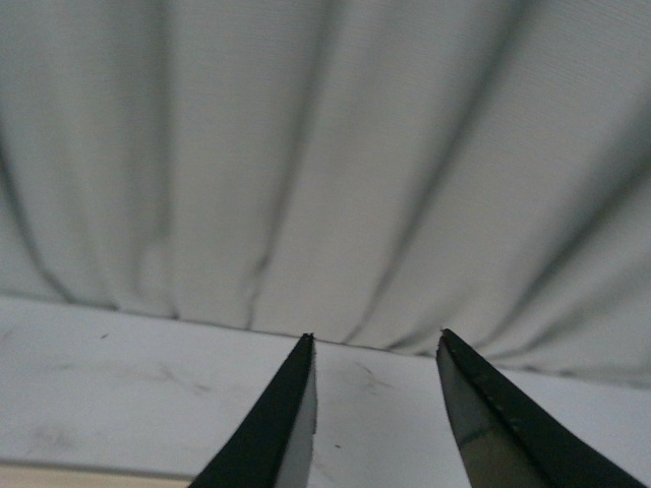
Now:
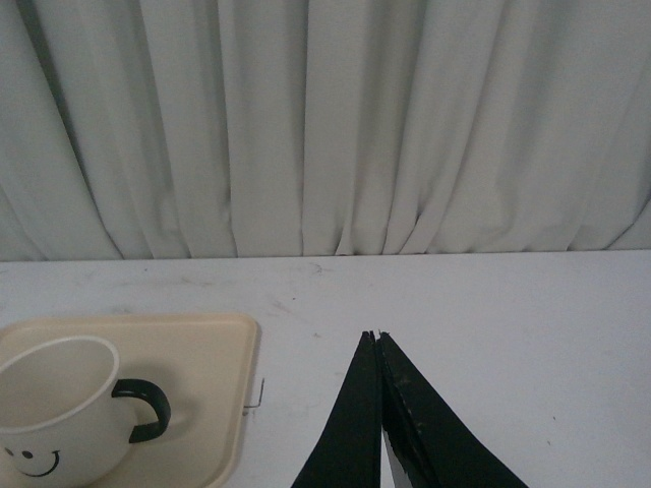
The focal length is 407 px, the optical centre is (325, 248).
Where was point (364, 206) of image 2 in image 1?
[467, 315]
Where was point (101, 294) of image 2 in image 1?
[18, 387]
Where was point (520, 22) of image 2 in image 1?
out of view
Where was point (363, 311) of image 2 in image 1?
out of view
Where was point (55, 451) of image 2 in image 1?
out of view
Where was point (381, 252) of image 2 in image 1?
hidden
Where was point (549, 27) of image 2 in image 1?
out of view
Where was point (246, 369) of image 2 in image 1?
out of view
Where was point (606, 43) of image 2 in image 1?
out of view
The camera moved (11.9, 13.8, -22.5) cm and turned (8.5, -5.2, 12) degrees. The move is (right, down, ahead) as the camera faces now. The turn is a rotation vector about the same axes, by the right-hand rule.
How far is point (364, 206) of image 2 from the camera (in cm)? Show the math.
In image 1: (467, 315)
Lens distortion: small
Without the rotation = (467, 315) rotated by (-8.5, 5.2, -12) degrees = (533, 345)
Parallax in x = 533 - 364 = 169 px
Pixels from centre = 533 - 325 = 208 px
Depth = (focal length * move right - pixels from centre * move ahead) / parallax = (407 * 11.9 - 208 * (-22.5)) / 169 = (4843.3 - (-4680)) / 169 = 9523.3 / 169 = 56.4 cm
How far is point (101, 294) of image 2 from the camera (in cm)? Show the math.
In image 1: (18, 387)
Lens distortion: small
Without the rotation = (18, 387) rotated by (-8.5, 5.2, -12) degrees = (94, 507)
Parallax in y = 507 - 294 = 213 px
Pixels from centre = 507 - 248 = 259 px
Depth = (focal length * move down - pixels from centre * move ahead) / parallax = (407 * 13.8 - 259 * (-22.5)) / 213 = (5616.6 - (-5827.5)) / 213 = 11444.1 / 213 = 53.7 cm
